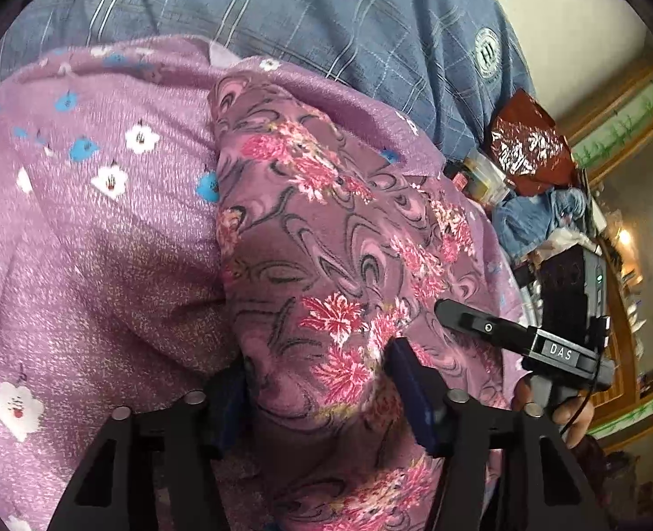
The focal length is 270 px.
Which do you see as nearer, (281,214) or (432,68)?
(281,214)

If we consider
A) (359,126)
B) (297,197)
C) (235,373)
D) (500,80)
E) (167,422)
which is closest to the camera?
(167,422)

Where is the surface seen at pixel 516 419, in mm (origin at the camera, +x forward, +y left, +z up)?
(60, -61, -49)

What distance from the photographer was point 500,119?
1.654 feet

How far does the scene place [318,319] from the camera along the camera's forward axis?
10.4 cm

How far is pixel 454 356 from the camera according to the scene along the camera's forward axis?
15.6 centimetres

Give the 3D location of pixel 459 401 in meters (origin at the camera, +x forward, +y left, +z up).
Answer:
(0.071, -0.043, -0.043)

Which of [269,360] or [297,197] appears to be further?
[297,197]

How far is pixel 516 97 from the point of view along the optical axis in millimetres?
451

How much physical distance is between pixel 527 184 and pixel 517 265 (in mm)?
216

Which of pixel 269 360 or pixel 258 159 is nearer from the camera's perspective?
pixel 269 360

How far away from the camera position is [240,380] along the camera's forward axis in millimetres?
92

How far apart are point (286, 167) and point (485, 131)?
666mm

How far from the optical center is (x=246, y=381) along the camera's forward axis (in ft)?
0.314

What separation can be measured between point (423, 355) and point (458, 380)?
0.039m

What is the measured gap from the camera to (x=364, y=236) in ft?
0.464

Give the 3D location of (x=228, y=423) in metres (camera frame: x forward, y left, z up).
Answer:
(0.069, 0.030, -0.048)

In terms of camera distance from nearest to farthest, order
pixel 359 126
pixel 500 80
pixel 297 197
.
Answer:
pixel 297 197 < pixel 359 126 < pixel 500 80

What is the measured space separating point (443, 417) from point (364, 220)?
10.8 cm

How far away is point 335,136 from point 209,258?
114 millimetres

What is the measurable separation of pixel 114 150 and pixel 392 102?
38.8cm

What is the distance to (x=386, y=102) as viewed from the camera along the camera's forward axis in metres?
0.364

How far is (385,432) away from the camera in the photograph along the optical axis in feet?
0.322
